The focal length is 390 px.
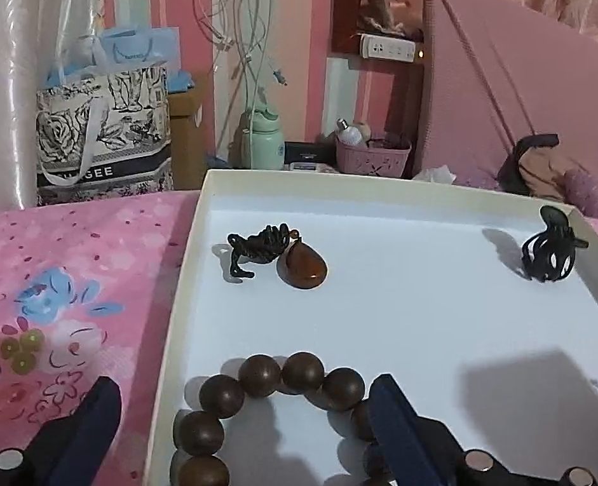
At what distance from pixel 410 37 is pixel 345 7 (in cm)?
19.1

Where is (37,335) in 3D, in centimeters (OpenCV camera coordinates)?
(-13.8, 4.7, 17.1)

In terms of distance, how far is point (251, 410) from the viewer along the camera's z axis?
0.166 meters

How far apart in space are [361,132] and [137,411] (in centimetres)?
98.5

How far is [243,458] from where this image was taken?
0.146 metres

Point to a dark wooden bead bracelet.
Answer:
(281, 464)

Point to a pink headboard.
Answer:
(561, 86)

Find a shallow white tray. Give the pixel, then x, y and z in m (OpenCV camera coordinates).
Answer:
[187,283], at (-0.056, 0.020, 0.190)

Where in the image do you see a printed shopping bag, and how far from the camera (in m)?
(103, 131), 0.551 m

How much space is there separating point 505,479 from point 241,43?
3.340 ft

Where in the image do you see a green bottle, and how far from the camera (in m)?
[262,137], 0.965 m

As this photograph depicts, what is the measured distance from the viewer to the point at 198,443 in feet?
0.442

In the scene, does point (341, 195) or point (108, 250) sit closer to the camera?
point (108, 250)

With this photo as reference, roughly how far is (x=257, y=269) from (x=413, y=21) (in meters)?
0.982

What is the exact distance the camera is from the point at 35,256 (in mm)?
222

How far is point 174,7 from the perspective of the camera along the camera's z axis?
0.814 meters

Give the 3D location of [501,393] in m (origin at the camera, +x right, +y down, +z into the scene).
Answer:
(0.115, 0.078, 0.185)

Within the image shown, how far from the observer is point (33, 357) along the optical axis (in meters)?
0.163

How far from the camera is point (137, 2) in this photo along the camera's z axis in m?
0.783

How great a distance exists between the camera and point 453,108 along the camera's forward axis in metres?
0.930

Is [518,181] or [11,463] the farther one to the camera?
[518,181]

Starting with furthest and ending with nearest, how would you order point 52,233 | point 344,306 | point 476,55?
point 476,55
point 52,233
point 344,306
